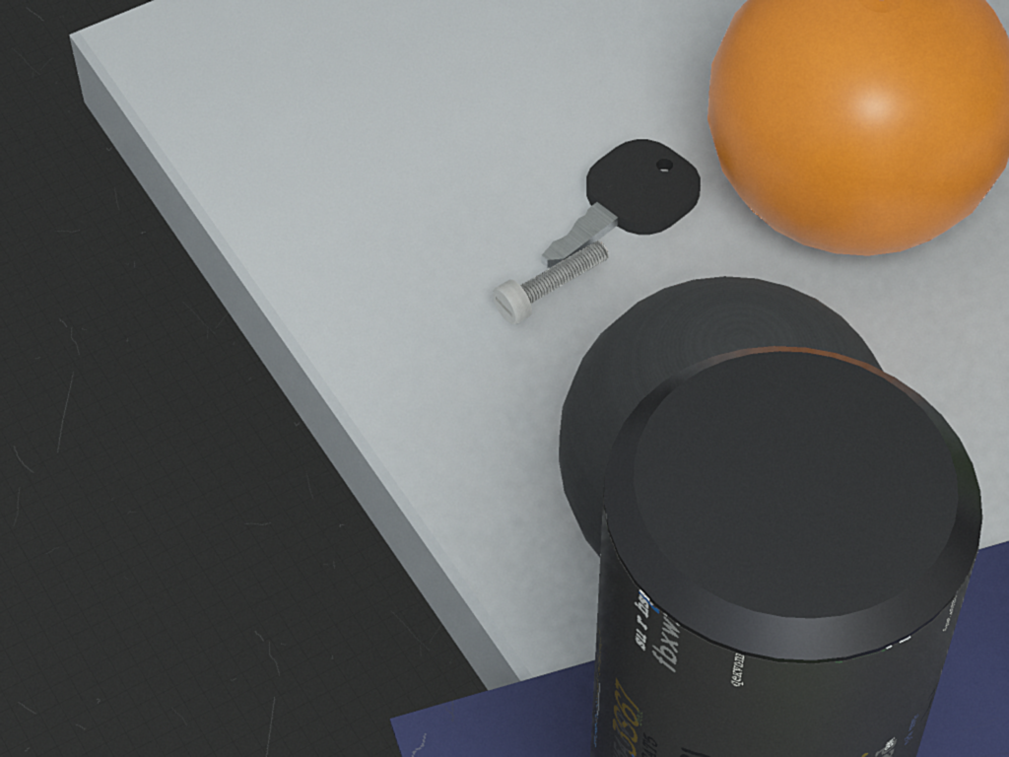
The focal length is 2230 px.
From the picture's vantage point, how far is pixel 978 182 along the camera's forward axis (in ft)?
1.57

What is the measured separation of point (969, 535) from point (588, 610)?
15.8 cm

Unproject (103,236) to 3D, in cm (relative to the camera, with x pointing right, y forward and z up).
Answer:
(-24.2, 134.6, 8.6)

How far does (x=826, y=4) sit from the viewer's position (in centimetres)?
47.2

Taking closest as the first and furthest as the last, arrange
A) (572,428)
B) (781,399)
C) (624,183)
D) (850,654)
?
(850,654), (781,399), (572,428), (624,183)

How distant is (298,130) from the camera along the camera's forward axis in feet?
1.76

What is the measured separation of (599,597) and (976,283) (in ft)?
0.67

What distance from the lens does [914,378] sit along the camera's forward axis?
49.0 centimetres

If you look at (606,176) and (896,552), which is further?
(606,176)

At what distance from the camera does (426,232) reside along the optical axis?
51.7 centimetres

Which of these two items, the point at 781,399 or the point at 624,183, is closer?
the point at 781,399

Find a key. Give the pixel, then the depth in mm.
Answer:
(631, 195), 518 mm

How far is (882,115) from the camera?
0.46 m

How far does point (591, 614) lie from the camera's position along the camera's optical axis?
1.491 feet

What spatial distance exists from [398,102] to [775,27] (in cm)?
10.7

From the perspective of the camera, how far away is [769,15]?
47.8 centimetres

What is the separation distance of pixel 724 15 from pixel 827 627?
0.954 feet

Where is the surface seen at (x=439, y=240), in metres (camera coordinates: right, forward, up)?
(-0.015, 0.515, 0.032)
